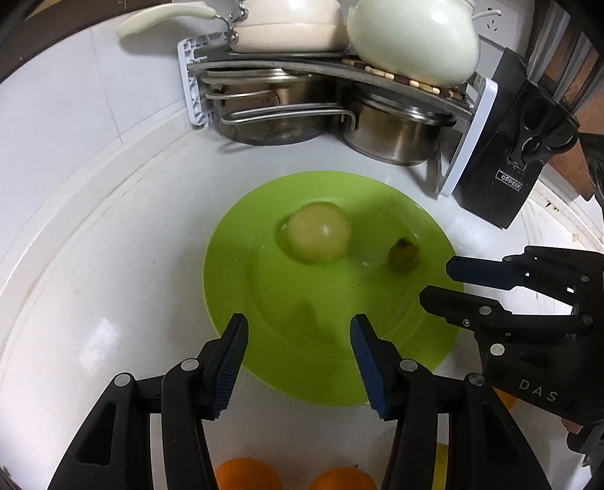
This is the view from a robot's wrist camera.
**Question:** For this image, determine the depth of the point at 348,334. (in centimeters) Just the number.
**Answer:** 16.6

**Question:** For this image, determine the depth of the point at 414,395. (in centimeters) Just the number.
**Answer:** 5.7

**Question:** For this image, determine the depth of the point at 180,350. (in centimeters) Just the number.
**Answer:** 15.5

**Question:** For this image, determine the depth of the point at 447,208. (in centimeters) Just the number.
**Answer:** 26.7

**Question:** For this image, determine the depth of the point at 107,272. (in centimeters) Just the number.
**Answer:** 19.0

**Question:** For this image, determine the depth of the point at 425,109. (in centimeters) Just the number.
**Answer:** 23.6

